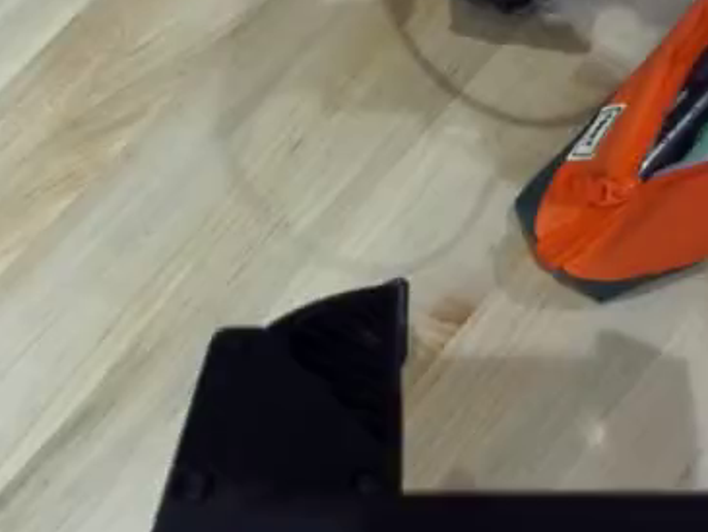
| the point at (460, 305) distance from lens | 396 mm |
| measured distance the point at (109, 265) to the point at (460, 305) | 207 mm |
| distance camera to the point at (582, 32) | 423 mm |
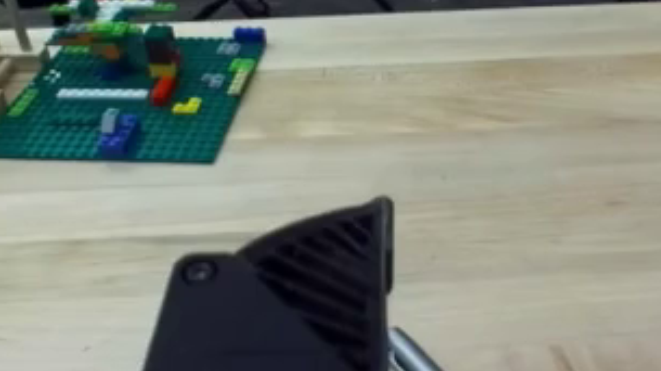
| the point at (558, 133) distance from lens | 500 mm |
| measured distance the point at (558, 133) to the point at (644, 59) | 123 mm |
| distance camera to the point at (118, 205) | 481 mm |
